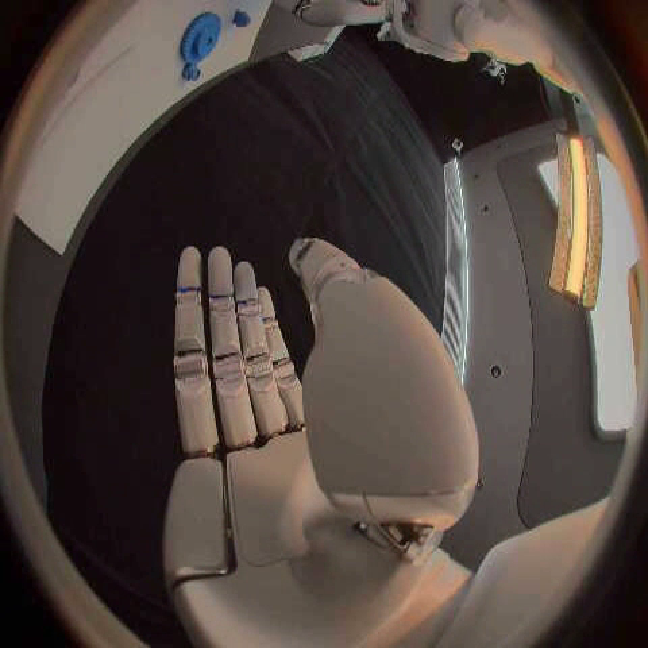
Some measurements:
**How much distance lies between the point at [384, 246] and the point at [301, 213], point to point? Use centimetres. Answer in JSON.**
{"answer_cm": 48.0}

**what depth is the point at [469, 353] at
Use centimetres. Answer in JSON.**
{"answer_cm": 111.9}

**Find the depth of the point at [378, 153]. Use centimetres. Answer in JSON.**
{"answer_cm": 92.3}

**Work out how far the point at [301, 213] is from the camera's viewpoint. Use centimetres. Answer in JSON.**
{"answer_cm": 64.9}

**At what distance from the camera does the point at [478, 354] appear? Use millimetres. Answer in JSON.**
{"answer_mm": 1086}

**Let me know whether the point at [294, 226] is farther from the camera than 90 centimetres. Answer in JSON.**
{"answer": false}

